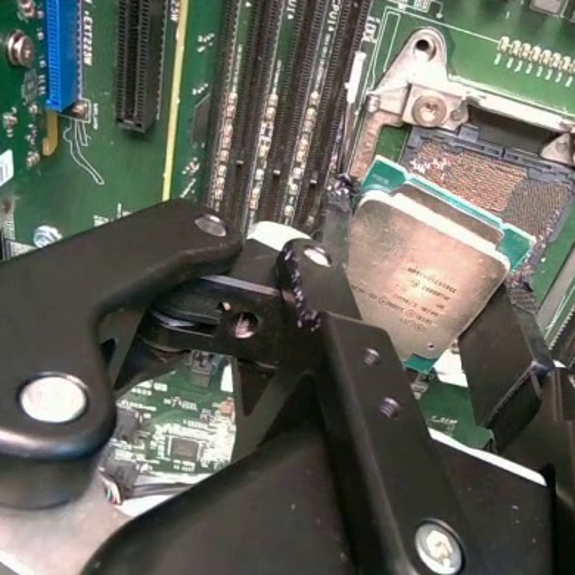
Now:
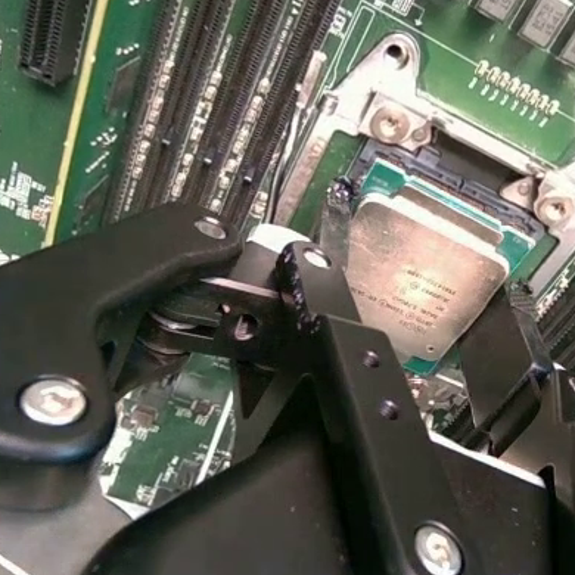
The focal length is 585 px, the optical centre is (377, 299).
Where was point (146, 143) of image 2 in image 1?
[223, 167]
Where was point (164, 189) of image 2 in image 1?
[243, 204]
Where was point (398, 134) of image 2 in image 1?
[438, 118]
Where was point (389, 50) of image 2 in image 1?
[418, 45]
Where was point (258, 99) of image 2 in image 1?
[311, 111]
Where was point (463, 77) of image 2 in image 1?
[488, 55]
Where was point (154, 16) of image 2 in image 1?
[216, 58]
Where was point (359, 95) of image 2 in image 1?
[397, 89]
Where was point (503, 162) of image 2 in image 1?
[538, 125]
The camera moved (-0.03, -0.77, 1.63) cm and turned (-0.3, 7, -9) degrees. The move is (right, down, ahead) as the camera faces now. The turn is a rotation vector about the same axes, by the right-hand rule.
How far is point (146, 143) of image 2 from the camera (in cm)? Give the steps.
In image 1: (223, 167)
Lens distortion: small
Without the rotation = (223, 167) rotated by (0.3, -7, 9) degrees = (168, 129)
Shift in x = 168 - 146 = 22 px
Pixels from centre = 168 - 377 = -209 px
Depth = (focal length · move right - pixels from centre · move ahead) / shift = (585 · (-0.03) - (-209) · 1.63) / 22 = (-17.55 - (-340.67)) / 22 = 323.12 / 22 = 14.7 cm
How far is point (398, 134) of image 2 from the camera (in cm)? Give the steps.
In image 1: (438, 118)
Lens distortion: small
Without the rotation = (438, 118) rotated by (0.3, -7, 9) degrees = (394, 122)
Shift in y = 122 - 134 = -12 px
Pixels from centre = 122 - 299 = -177 px
Depth = (focal length · move down - pixels from centre · move ahead) / shift = (585 · (-0.77) - (-177) · 1.63) / (-12) = (-450.45 - (-288.51)) / (-12) = -161.94 / (-12) = 13.5 cm
